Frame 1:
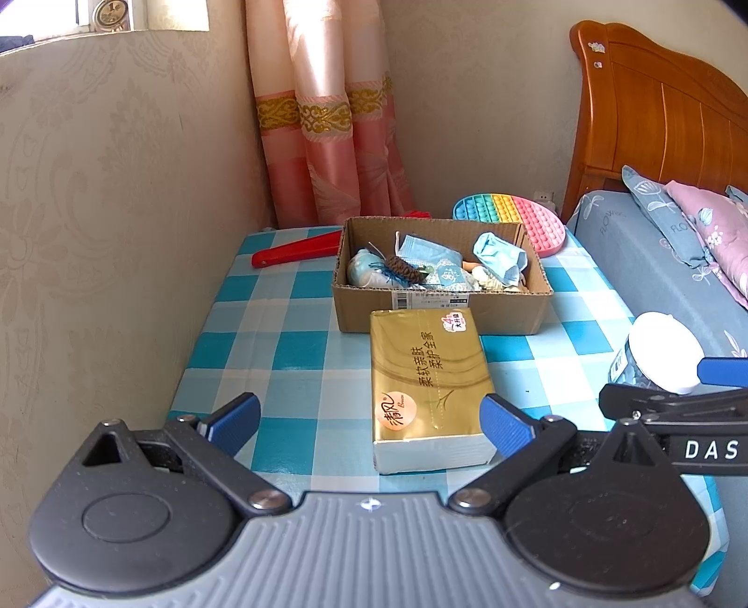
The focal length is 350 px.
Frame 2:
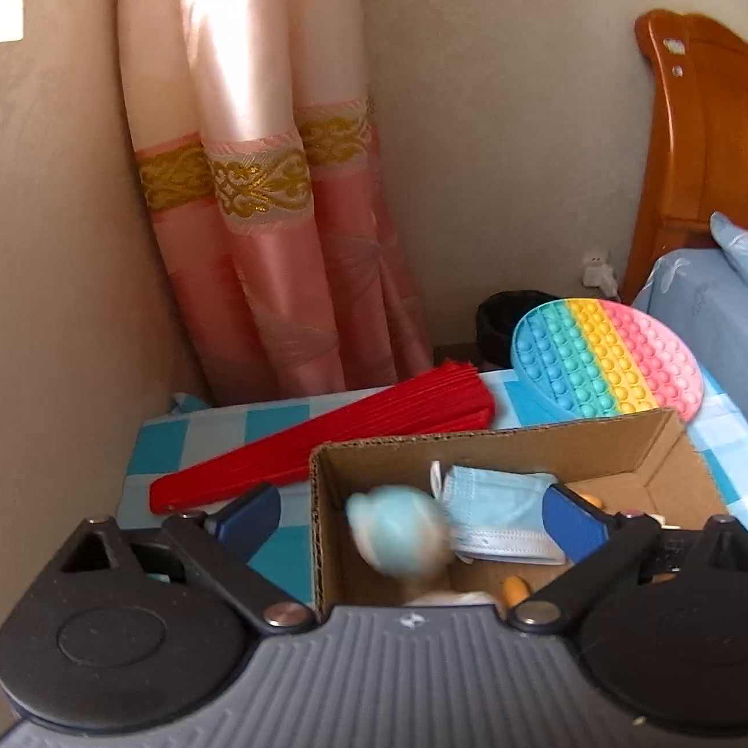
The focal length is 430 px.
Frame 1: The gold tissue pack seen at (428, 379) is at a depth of 258 millimetres.
